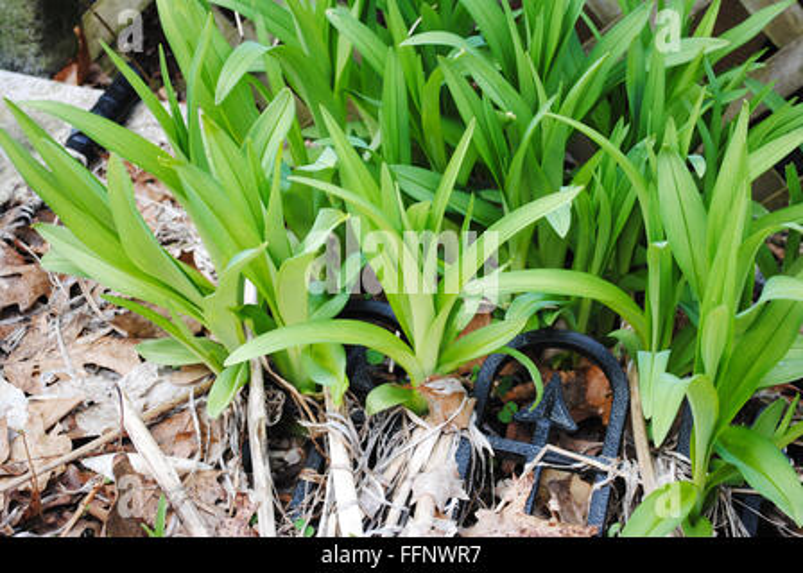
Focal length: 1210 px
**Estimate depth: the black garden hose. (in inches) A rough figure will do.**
around 64 inches

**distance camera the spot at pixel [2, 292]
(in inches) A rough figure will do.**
around 55 inches

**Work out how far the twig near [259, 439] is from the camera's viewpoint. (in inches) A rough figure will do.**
around 46 inches

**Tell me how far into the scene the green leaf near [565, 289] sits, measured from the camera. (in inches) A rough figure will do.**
around 44 inches

